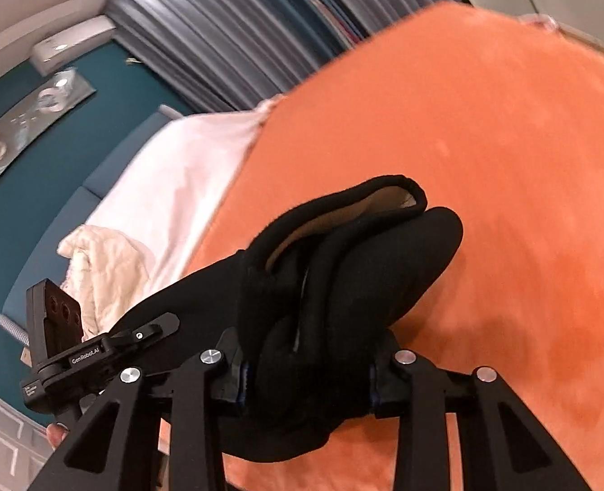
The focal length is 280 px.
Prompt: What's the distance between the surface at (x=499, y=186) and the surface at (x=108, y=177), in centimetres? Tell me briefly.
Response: The estimated distance from the surface at (x=108, y=177) to the surface at (x=499, y=186) is 191.0cm.

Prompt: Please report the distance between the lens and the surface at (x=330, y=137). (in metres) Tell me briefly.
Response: The surface at (x=330, y=137) lies at roughly 0.644m from the camera.

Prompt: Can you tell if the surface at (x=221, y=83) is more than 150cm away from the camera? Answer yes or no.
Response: yes

